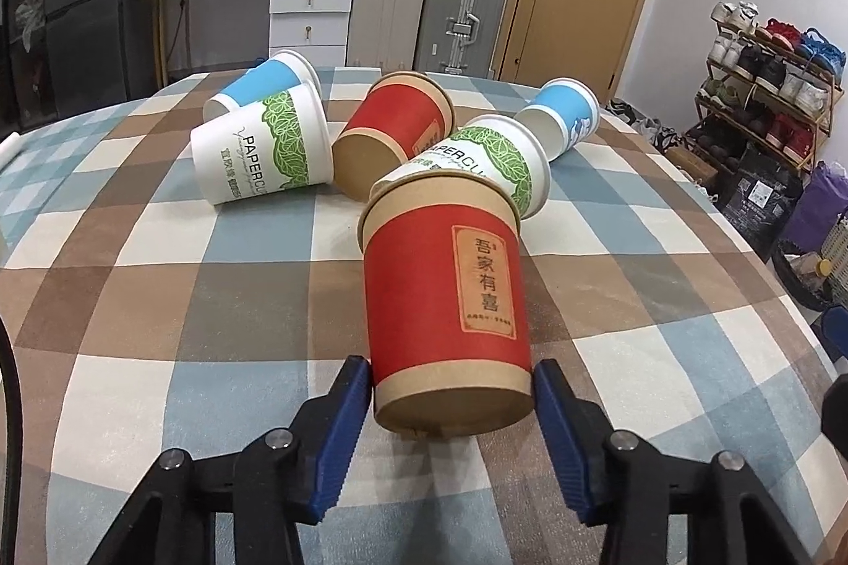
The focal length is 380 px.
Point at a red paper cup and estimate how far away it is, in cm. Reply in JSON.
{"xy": [446, 300], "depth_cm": 11.3}
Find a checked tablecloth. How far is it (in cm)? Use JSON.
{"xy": [152, 312], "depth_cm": 15.9}
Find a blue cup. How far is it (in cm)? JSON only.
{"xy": [563, 117], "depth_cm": 34.0}
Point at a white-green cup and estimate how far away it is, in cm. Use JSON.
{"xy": [257, 151], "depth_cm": 20.4}
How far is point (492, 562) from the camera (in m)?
0.113
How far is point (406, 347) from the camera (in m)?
0.109
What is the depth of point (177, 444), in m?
0.118
